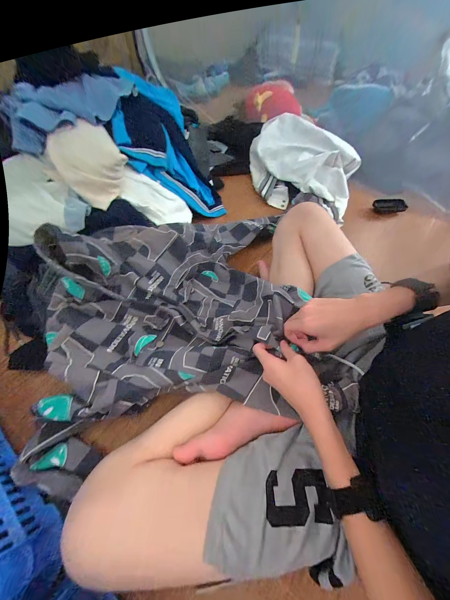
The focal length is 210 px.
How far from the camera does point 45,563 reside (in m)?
0.26

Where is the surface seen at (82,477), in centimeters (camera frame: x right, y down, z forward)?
(-22.1, 27.5, 32.5)

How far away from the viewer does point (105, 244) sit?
16.90 inches

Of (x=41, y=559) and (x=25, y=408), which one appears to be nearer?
(x=41, y=559)

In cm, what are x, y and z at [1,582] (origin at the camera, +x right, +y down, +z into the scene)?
(-23.2, 29.3, 21.7)

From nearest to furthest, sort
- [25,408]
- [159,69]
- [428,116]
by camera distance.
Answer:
[25,408], [428,116], [159,69]

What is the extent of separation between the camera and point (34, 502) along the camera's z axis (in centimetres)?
30.7

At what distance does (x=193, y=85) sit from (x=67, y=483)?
72.79 inches

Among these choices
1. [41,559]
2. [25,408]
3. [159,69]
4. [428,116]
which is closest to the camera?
[41,559]

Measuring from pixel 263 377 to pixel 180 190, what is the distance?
54.0cm

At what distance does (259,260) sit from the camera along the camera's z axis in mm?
567

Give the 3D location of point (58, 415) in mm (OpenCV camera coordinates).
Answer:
(-262, 182, 330)

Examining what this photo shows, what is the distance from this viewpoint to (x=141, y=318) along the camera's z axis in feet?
1.39

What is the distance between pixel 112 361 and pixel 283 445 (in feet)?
1.05

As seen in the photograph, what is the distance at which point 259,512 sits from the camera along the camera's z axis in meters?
0.25

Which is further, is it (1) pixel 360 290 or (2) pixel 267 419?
(1) pixel 360 290

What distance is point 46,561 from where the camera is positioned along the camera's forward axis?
0.26 meters

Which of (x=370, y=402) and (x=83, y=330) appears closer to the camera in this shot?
(x=370, y=402)

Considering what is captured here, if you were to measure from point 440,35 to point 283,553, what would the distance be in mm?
2566

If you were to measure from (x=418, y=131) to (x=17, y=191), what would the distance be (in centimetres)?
131.2

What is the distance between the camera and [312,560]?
25.0 centimetres

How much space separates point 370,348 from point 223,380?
0.28 meters

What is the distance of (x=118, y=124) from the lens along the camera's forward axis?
0.52 m
